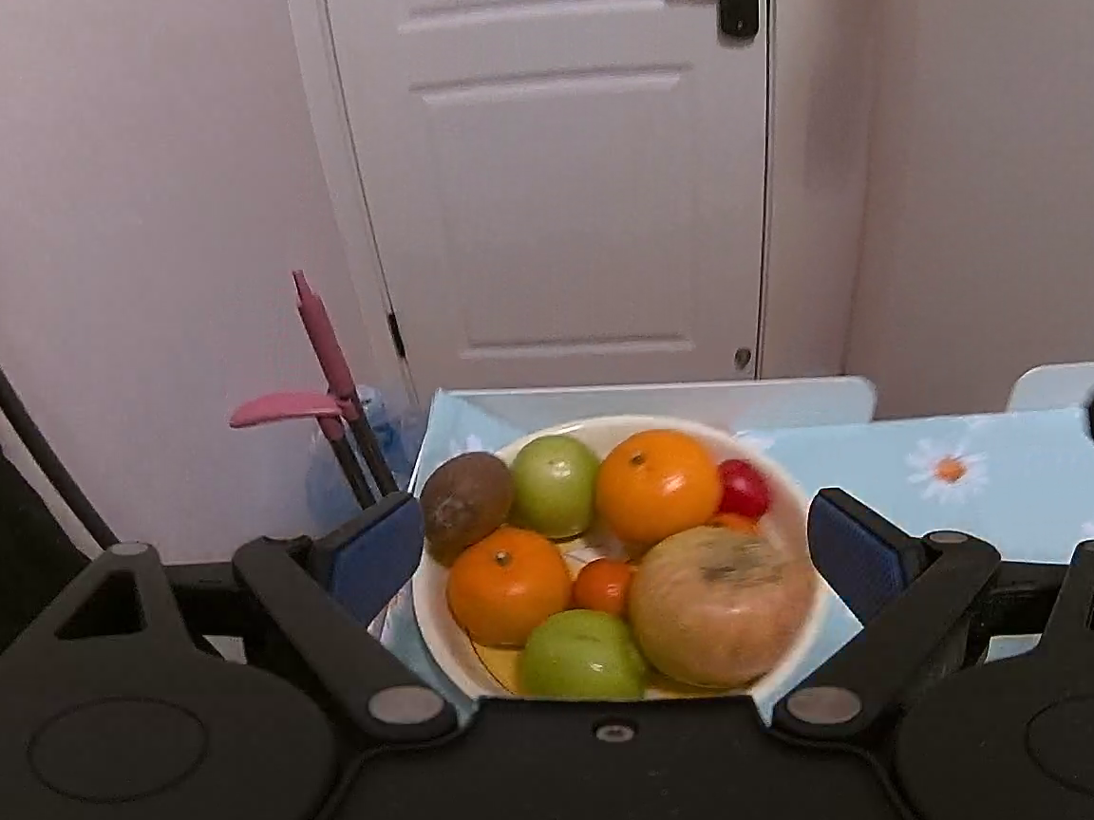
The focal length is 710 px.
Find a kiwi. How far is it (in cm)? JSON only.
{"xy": [466, 508], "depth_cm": 30.3}
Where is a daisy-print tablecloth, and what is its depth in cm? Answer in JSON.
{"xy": [1048, 512], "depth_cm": 35.8}
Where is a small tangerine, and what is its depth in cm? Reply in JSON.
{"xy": [606, 585], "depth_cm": 30.4}
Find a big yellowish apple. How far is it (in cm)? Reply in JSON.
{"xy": [716, 604], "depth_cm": 25.8}
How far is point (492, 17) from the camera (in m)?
1.089
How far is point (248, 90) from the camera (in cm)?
94.2
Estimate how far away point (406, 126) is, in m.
1.198
